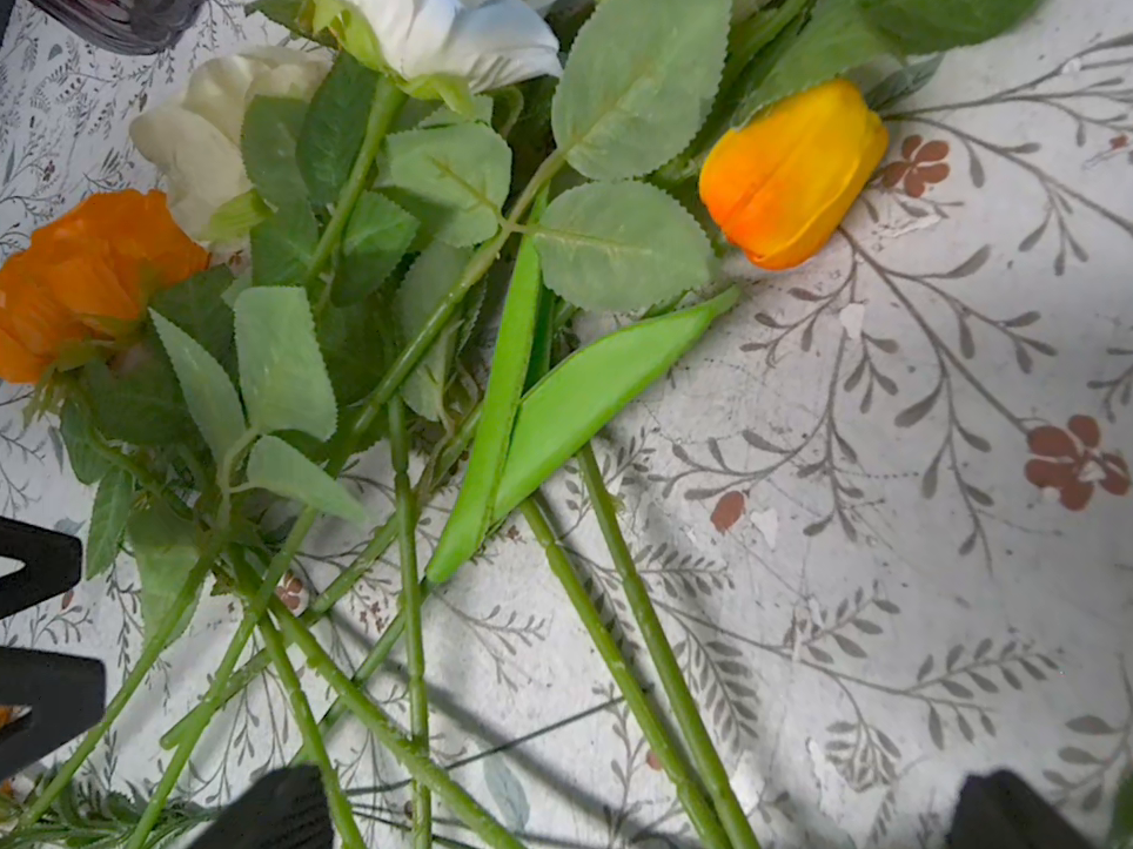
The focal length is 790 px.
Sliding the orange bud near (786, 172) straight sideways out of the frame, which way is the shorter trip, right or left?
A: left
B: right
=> B
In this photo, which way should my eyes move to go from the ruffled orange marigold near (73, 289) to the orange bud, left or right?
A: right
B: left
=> A
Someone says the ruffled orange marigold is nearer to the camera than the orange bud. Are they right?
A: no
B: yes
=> A
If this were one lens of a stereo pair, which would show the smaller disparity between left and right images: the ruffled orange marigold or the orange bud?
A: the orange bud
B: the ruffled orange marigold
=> B
